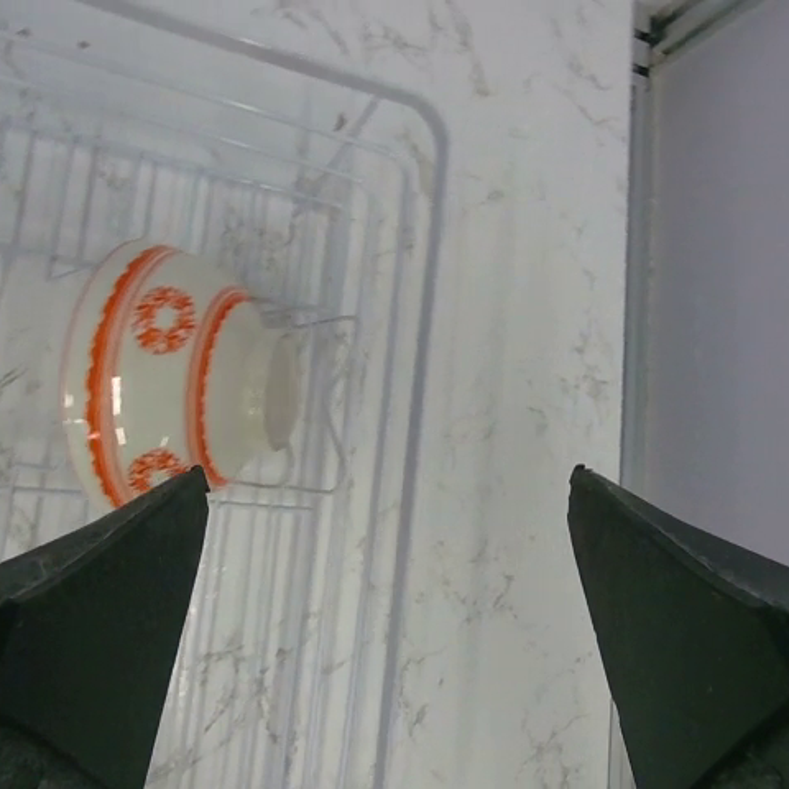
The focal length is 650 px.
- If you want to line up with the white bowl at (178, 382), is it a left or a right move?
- To grasp the white bowl at (178, 382), the jaws have to slide left.
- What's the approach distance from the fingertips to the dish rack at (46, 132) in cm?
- Measured along the approach axis, the fingertips are short of the dish rack at (46, 132) by 23 cm.
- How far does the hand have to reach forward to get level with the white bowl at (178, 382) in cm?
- Along the tool axis, the white bowl at (178, 382) sits beyond the tool tip by 7 cm.
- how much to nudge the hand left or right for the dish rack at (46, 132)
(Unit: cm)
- Lining my fingers up with the dish rack at (46, 132) takes a sideways move of 17 cm left.
